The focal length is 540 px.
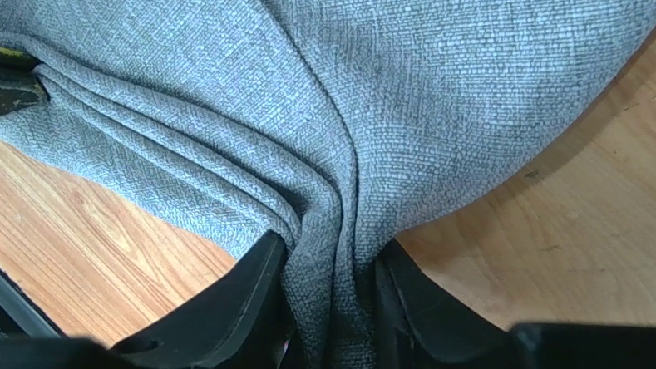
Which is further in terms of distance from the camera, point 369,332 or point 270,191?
point 270,191

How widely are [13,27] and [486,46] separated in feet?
0.494

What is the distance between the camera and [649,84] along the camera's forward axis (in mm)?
112

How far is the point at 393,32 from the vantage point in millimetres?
128

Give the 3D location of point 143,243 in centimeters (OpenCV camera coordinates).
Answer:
(-6.8, 2.2, 19.6)

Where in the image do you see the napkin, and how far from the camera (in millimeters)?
[401, 34], 127 millimeters

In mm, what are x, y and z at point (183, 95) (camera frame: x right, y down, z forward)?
(-42, -26, 157)

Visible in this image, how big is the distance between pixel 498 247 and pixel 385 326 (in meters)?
0.058

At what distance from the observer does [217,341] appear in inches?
2.95

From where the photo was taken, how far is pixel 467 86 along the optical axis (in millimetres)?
123

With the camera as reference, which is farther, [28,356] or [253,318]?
[253,318]

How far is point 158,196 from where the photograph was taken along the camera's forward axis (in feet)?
0.551

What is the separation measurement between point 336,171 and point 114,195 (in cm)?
9.6

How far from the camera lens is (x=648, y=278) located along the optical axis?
4.99 inches

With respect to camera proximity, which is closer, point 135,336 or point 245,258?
point 135,336

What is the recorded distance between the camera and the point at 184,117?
0.154 m

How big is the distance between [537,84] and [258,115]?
0.237 feet

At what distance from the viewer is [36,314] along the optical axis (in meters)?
0.253
